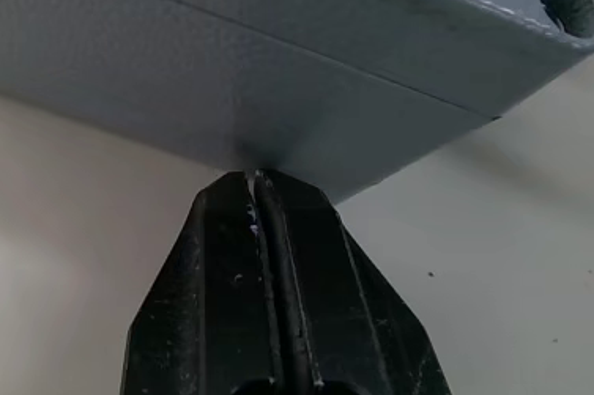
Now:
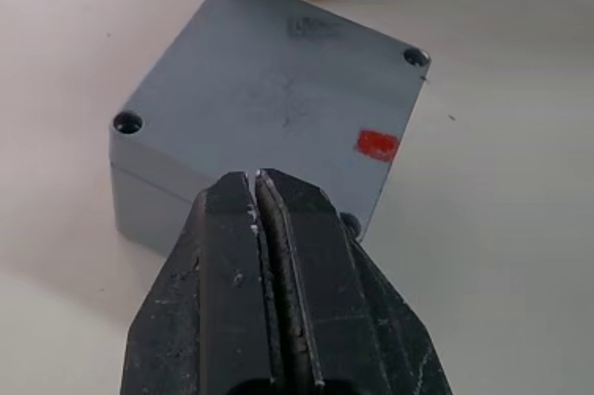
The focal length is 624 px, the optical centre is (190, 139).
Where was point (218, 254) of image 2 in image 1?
on the gripper
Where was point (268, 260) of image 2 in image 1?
on the gripper
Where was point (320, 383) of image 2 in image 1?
on the gripper
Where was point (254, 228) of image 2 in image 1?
on the gripper
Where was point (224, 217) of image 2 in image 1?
on the gripper
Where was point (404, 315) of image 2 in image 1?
on the gripper
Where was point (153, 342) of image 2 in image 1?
on the gripper
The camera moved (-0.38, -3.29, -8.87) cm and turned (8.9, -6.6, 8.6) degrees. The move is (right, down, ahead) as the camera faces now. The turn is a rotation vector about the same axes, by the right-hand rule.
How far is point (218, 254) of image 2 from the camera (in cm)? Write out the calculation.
Match in image 1: it moves with the camera, so can't triangulate
Estimated depth ≈ 7.0 cm
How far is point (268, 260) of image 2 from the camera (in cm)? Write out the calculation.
Match in image 1: it moves with the camera, so can't triangulate
Estimated depth ≈ 7.1 cm
